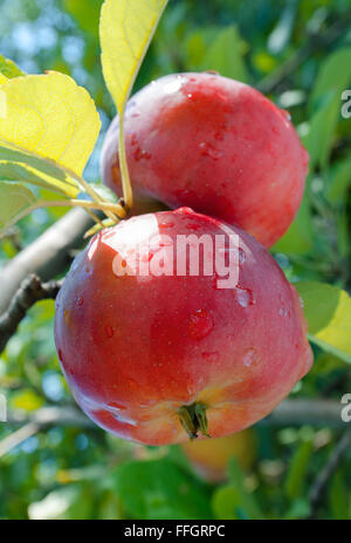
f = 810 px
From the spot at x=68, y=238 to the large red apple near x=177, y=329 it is 126mm.
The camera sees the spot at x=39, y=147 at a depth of 235mm.
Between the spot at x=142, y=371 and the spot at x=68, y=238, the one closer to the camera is the spot at x=142, y=371.
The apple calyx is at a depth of 232mm.
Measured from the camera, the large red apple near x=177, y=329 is 220mm away.
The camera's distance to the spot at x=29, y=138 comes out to 231mm.
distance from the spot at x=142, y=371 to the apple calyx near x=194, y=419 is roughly 24mm
